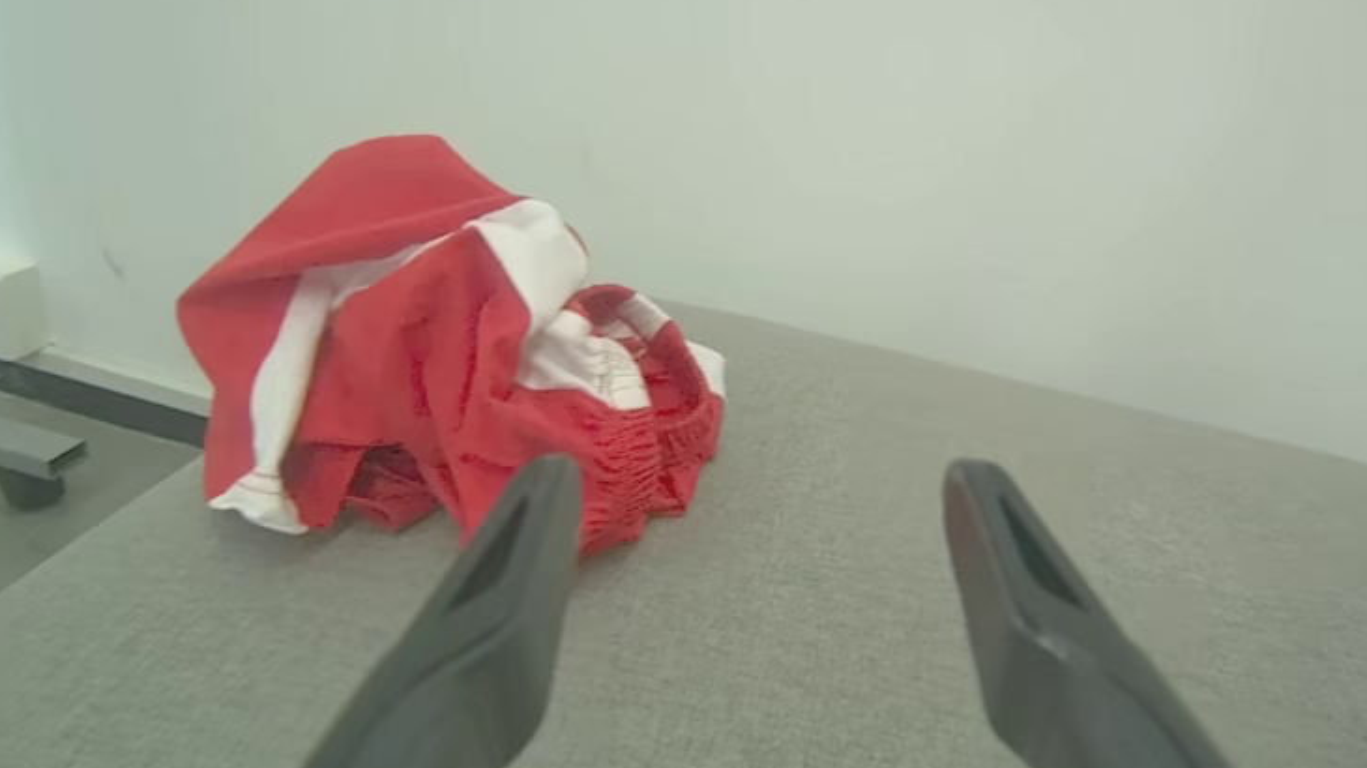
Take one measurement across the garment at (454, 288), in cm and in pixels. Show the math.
Physical span ≈ 12.2 cm
Opposite edges: (441, 505), (463, 159)
Span in pixels = √((463 - 441)² + (505 - 159)²) = 347 px
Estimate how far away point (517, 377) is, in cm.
27.1
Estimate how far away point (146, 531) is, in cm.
31.5
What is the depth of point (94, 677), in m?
0.256
